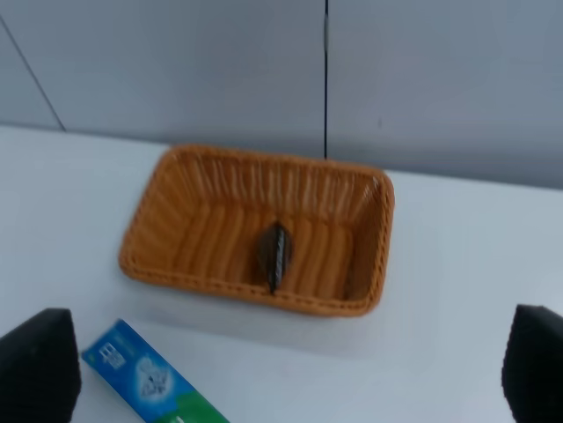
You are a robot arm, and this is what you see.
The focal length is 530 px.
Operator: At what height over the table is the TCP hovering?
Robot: I'd estimate 19 inches.
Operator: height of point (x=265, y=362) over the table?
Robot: It's 0 inches up.
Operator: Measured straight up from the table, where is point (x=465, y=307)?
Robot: Its height is 0 inches.
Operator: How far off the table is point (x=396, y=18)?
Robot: It's 9 inches up.
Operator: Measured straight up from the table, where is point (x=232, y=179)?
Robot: Its height is 2 inches.
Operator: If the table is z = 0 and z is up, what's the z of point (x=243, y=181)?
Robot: Its height is 2 inches.
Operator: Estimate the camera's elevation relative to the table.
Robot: It's 23 inches up.
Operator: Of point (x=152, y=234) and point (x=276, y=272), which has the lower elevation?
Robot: It's point (x=152, y=234).
